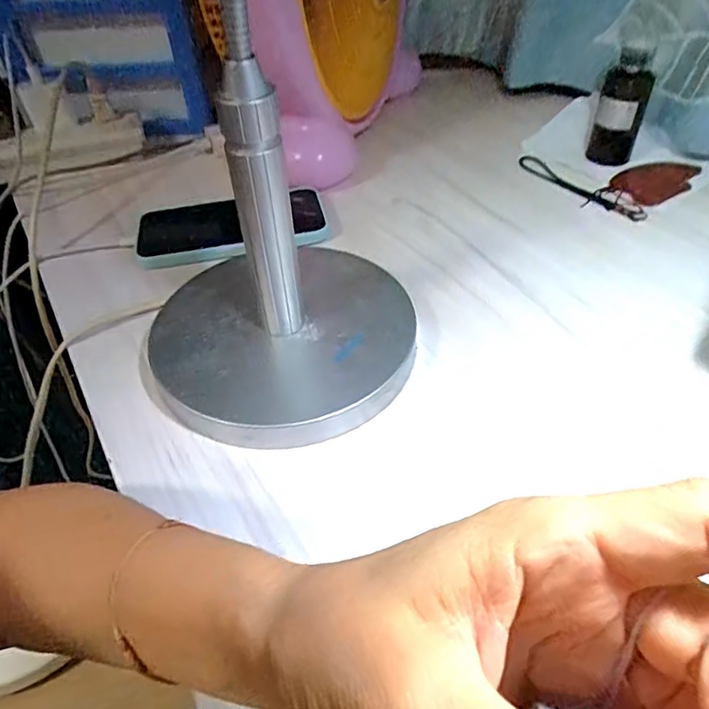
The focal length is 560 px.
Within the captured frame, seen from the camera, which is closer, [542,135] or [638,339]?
[638,339]

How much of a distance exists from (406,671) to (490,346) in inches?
12.27

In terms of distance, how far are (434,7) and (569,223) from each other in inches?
16.28

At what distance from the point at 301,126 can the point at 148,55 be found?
0.28 m

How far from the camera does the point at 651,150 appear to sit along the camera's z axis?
1.874 feet

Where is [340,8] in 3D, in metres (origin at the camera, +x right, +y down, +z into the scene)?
(-0.013, -0.313, 0.513)

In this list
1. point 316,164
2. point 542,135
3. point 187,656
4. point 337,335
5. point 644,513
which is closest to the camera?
point 644,513

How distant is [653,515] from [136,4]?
2.026 ft

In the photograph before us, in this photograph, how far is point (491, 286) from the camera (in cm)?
43.6

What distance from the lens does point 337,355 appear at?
1.147 feet

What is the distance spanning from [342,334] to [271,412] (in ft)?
0.25

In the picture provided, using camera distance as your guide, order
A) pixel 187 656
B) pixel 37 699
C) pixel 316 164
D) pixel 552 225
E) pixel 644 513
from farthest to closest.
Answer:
pixel 37 699, pixel 316 164, pixel 552 225, pixel 187 656, pixel 644 513

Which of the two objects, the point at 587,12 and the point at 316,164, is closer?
the point at 316,164

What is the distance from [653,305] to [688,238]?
109 millimetres

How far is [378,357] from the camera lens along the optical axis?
0.35m

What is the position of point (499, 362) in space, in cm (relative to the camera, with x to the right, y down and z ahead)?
(10.1, 0.6, 39.0)

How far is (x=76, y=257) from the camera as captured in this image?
1.585ft

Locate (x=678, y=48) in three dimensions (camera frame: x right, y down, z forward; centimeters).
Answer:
(32.2, -30.4, 55.7)

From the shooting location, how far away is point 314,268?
428mm

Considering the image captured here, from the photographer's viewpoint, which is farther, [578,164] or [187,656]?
[578,164]

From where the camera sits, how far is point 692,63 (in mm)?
544

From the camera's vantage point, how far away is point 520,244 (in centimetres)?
46.6

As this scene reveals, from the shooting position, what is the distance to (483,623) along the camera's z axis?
117 millimetres
